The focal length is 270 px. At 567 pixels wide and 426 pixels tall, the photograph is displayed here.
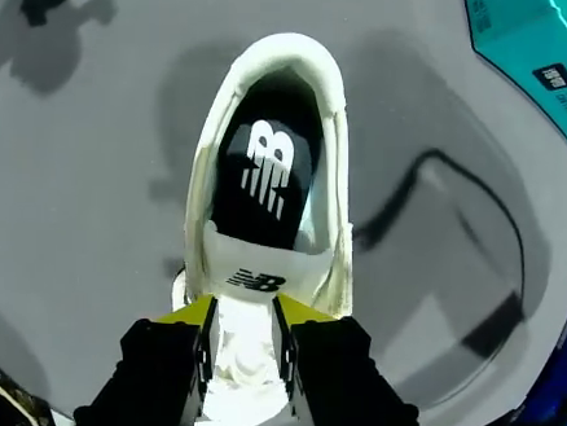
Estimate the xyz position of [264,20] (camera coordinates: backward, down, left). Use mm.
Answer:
(-198, -168, 10)

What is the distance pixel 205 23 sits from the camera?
7.52 inches

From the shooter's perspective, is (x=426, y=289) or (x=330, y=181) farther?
(x=426, y=289)

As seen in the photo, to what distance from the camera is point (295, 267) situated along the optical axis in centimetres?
13.1

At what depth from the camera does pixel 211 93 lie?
20.1cm

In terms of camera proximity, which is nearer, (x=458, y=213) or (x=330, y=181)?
(x=330, y=181)

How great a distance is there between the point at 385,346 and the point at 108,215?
0.30 meters

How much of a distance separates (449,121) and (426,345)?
9.63 inches

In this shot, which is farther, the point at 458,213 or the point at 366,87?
the point at 458,213

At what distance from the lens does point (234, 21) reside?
0.19 meters

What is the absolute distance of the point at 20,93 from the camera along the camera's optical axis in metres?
0.17

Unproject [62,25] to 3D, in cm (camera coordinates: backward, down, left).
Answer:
(-16.4, -19.7, 22.2)

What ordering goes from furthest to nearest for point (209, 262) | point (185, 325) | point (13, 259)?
point (13, 259) > point (209, 262) > point (185, 325)

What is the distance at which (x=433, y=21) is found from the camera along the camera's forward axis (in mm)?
218

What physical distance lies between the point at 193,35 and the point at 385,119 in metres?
0.18

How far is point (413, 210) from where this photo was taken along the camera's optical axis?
23.8 cm

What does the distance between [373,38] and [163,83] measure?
19.7cm

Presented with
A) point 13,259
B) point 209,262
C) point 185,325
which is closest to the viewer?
point 185,325

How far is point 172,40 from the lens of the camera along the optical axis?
0.620 ft

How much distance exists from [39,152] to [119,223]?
0.12m

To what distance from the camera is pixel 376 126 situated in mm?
223

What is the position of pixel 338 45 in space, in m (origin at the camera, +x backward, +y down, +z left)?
(-0.210, -0.146, -0.054)

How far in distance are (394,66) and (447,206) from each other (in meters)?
0.14
